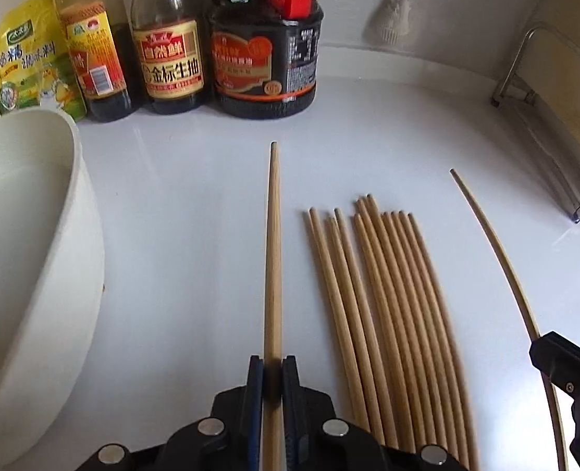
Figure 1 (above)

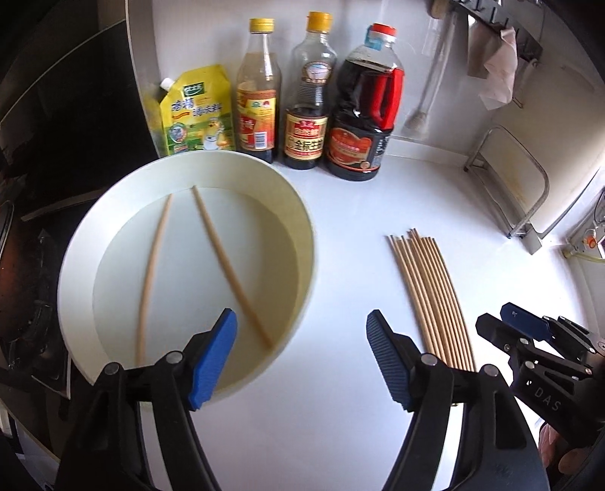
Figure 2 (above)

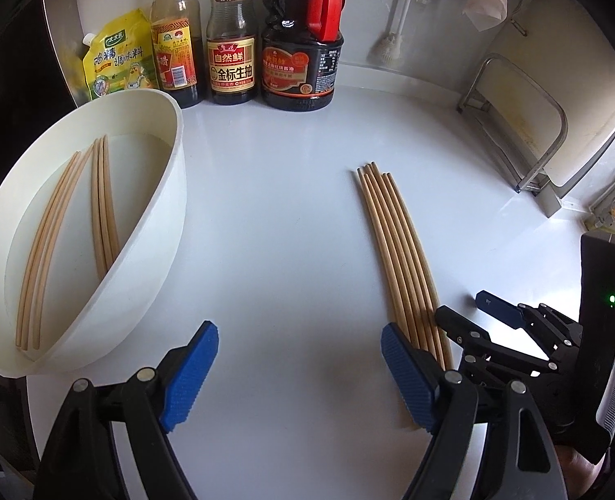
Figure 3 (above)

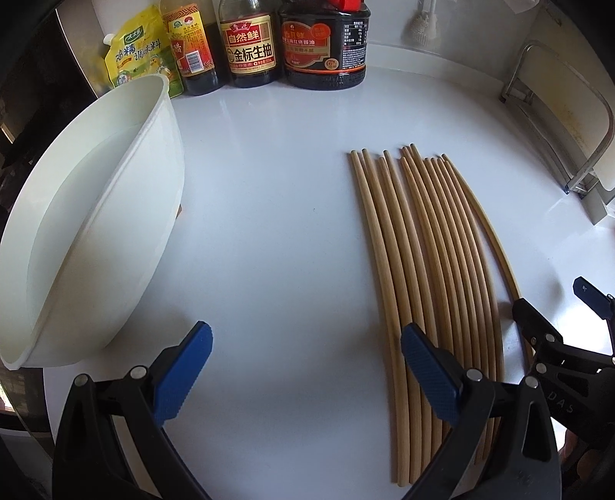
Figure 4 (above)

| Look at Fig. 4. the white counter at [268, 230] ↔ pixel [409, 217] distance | 3.7 inches |
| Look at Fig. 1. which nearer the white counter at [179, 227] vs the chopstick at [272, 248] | the chopstick |
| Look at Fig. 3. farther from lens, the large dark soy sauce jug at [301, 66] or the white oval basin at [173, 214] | the large dark soy sauce jug |
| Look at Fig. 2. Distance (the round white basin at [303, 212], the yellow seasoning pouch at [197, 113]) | 10.7 inches |
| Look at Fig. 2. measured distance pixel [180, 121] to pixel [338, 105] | 10.0 inches |
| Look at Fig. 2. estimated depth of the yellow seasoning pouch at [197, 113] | 11.9 inches |
